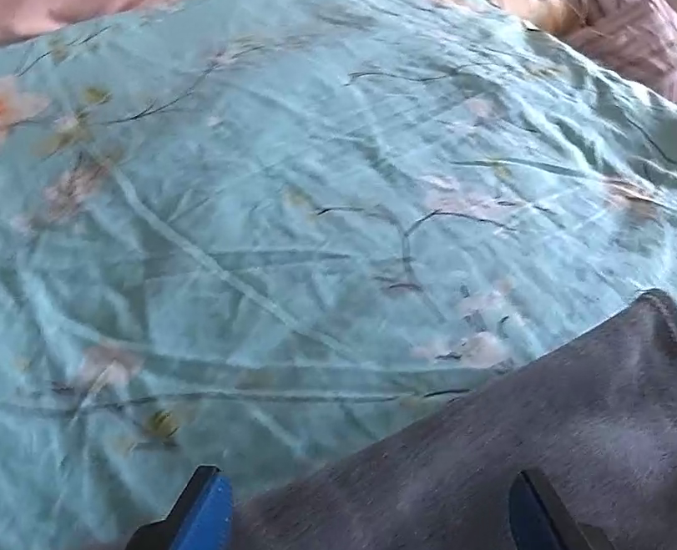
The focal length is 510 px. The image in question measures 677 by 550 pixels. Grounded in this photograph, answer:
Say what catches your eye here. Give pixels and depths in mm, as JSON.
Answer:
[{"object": "turquoise floral bedspread", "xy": [214, 199], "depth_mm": 308}]

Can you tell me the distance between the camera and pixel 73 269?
268mm

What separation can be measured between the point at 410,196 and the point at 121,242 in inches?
7.03

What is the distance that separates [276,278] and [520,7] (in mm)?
1133

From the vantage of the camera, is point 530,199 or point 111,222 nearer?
point 111,222

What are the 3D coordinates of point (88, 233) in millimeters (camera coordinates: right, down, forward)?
(-151, -29, 286)

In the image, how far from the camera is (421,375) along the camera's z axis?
0.755 feet

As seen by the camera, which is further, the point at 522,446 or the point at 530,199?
the point at 530,199

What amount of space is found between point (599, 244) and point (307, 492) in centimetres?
25.1

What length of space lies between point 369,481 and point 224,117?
0.936ft

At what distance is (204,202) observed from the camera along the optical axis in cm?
30.5

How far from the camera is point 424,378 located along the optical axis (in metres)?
0.23

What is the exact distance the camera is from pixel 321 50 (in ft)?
1.49

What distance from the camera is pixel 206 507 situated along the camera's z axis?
3.79 inches

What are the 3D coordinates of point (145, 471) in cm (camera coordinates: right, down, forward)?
(-8.4, 8.2, 19.7)

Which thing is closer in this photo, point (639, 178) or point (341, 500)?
point (341, 500)

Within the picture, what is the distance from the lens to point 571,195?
0.35 metres

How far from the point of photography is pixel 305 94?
395 mm
